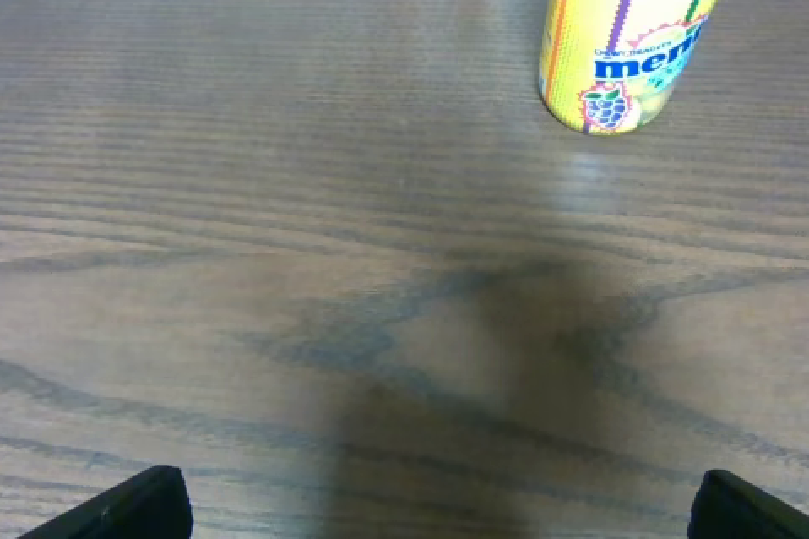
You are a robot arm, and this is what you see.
From the wrist camera view, how far is the yellow can from the fingertips? -> The yellow can is located 16.6 cm from the end effector's fingertips.
